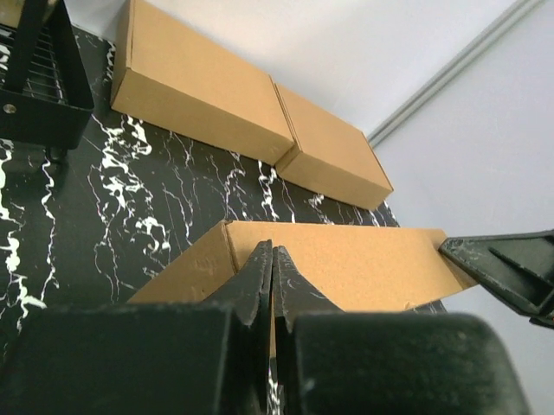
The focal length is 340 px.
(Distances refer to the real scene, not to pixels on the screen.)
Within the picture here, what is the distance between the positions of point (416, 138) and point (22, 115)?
793 millimetres

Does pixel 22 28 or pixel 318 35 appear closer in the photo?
pixel 22 28

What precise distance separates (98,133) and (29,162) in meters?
0.086

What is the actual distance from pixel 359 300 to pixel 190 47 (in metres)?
0.461

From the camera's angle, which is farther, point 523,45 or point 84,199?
point 523,45

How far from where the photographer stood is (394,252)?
0.233 m

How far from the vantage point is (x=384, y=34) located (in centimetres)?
66.3

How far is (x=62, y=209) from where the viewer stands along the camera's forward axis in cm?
30.3

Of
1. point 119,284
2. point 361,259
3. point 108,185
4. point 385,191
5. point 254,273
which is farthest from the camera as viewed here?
point 385,191

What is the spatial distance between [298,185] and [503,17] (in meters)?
0.581

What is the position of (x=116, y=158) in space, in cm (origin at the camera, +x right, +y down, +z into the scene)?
(-18.1, -5.8, 37.4)

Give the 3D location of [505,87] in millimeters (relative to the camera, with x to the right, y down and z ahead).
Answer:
(475, -258, 699)

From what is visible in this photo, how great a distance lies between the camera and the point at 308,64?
2.202 ft

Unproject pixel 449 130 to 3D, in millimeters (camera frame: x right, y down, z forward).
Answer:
(396, -184, 775)

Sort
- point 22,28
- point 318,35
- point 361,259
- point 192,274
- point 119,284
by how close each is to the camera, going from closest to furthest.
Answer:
point 192,274
point 361,259
point 22,28
point 119,284
point 318,35

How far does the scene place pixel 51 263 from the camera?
0.271 meters

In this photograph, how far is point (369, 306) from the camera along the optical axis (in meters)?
0.188

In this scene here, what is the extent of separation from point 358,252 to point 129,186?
0.268 meters

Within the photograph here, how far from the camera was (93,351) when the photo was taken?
3.7 cm

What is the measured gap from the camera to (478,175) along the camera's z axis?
71.7 cm

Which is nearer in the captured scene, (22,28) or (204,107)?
(22,28)

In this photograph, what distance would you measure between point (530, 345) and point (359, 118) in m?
0.596

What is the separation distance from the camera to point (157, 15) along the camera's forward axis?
49.2 cm
